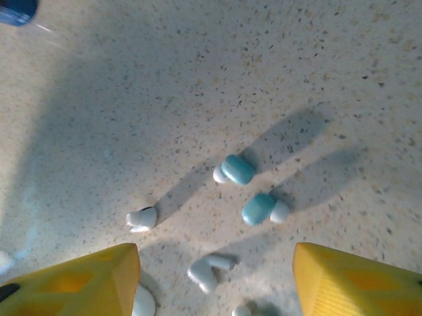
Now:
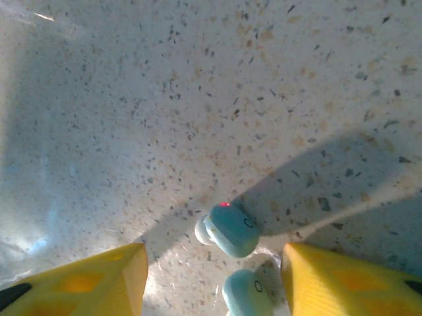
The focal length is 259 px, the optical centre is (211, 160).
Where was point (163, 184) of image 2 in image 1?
[187, 152]
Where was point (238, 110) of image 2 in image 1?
[241, 101]
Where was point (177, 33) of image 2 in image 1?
[202, 57]
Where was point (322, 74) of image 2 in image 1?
[287, 80]
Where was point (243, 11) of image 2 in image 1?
[244, 46]
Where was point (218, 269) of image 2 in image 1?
[226, 203]
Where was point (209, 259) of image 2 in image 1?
[220, 197]
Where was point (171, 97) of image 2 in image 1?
[196, 95]
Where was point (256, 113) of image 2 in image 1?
[251, 102]
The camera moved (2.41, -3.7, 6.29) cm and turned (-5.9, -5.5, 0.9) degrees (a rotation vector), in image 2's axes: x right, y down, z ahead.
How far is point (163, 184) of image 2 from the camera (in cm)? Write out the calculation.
Match in image 1: (187, 152)
Lens distortion: small
Without the rotation = (187, 152) rotated by (5.9, 5.5, -0.9) degrees = (212, 125)
Disparity in y = 125 - 184 = -59 px
Pixels from centre = 125 - 160 = -35 px
Depth = (focal length * move down - pixels from centre * move ahead) / disparity = (259 * (-3.7) - (-35) * 6.29) / (-59) = (-958.3 - (-220.15)) / (-59) = -738.15 / (-59) = 12.5 cm
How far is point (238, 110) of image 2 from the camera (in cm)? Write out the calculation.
Match in image 1: (241, 101)
Lens distortion: small
Without the rotation = (241, 101) rotated by (5.9, 5.5, -0.9) degrees = (267, 70)
Disparity in y = 70 - 110 = -40 px
Pixels from centre = 70 - 160 = -90 px
Depth = (focal length * move down - pixels from centre * move ahead) / disparity = (259 * (-3.7) - (-90) * 6.29) / (-40) = (-958.3 - (-566.1)) / (-40) = -392.2 / (-40) = 9.8 cm
